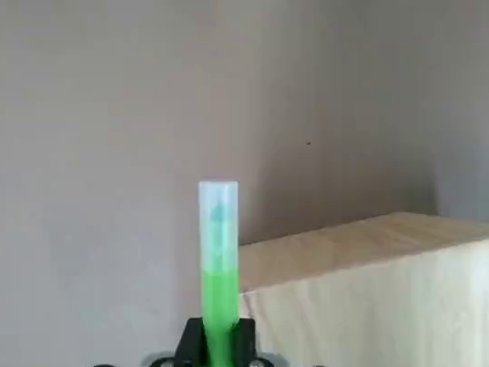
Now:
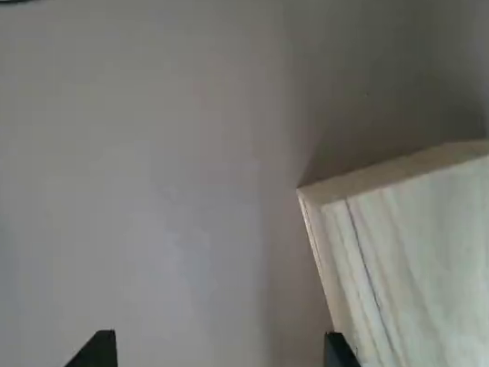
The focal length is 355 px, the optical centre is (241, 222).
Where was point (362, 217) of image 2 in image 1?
[266, 318]
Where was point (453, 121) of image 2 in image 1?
[403, 189]
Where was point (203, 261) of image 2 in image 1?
[97, 330]
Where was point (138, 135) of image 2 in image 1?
[29, 169]
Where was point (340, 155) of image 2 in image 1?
[271, 216]
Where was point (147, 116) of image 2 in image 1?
[41, 147]
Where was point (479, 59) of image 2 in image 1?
[433, 124]
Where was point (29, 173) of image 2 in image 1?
out of view
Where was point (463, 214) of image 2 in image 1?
[397, 323]
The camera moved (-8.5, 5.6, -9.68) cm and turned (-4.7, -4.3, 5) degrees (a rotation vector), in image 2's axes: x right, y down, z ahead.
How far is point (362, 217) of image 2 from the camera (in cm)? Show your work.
Match in image 1: (266, 318)
Lens distortion: small
Corrected for the turn = (266, 318) rotated by (4.7, 4.3, -5) degrees = (299, 284)
Parallax in y = 284 − 217 = 67 px
Pixels from centre = 284 − 222 = 62 px
Depth = (focal length × move down − pixels from centre × move ahead) ÷ parallax = (355 × 5.6 − 62 × (-9.68)) ÷ 67 = (1988 − (-600.16)) ÷ 67 = 2588.16 ÷ 67 = 38.6 cm
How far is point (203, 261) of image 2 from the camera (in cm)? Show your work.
Match in image 1: (97, 330)
Lens distortion: small
Corrected for the turn = (97, 330) rotated by (4.7, 4.3, -5) degrees = (138, 307)
Parallax in x = 138 − 203 = -65 px
Pixels from centre = 138 − 241 = -103 px
Depth = (focal length × move right − pixels from centre × move ahead) ÷ parallax = (355 × (-8.5) − (-103) × (-9.68)) ÷ (-65) = (-3017.5 − 997.04) ÷ (-65) = -4014.54 ÷ (-65) = 61.8 cm
